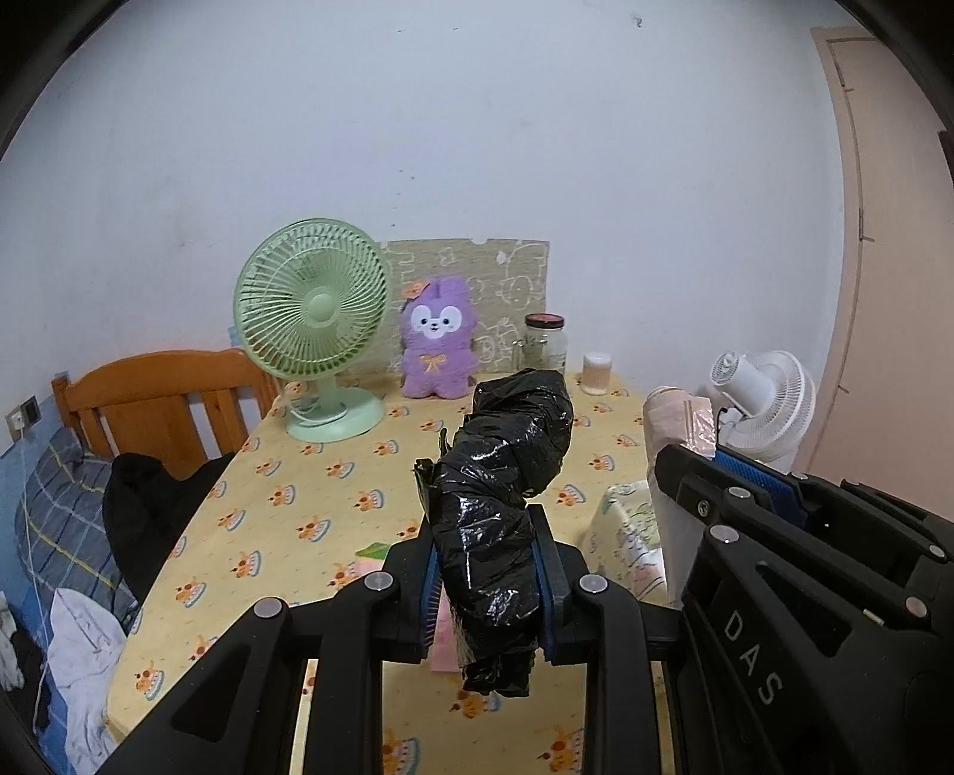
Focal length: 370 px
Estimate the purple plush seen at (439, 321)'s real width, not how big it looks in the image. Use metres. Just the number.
0.125
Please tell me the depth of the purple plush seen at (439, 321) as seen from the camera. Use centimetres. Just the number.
63.2
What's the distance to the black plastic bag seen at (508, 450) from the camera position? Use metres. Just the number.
0.108
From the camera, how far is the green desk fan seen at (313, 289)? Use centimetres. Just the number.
39.7
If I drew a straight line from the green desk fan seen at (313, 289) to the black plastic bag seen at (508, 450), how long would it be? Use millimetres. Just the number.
396
